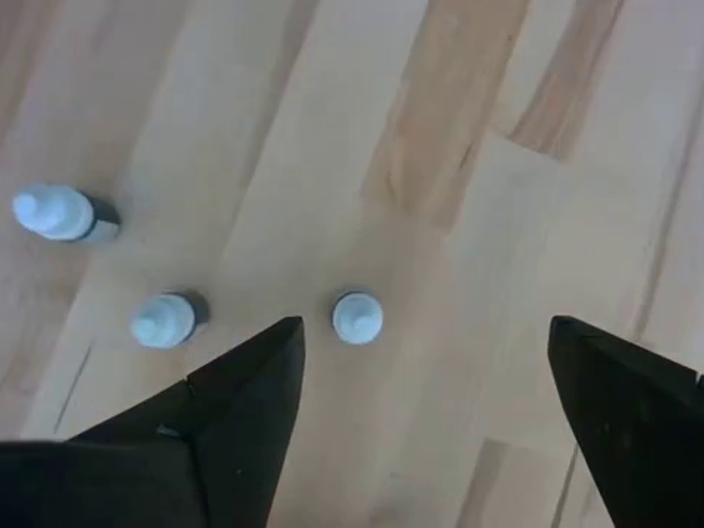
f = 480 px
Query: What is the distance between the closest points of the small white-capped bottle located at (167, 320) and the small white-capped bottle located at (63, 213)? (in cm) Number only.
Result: 3.2
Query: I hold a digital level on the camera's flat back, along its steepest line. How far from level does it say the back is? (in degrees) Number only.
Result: 5
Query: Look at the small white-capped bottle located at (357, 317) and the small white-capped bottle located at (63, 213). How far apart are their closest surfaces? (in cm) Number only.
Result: 8.5
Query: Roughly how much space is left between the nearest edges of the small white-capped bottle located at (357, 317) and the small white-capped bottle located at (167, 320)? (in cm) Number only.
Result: 4.7
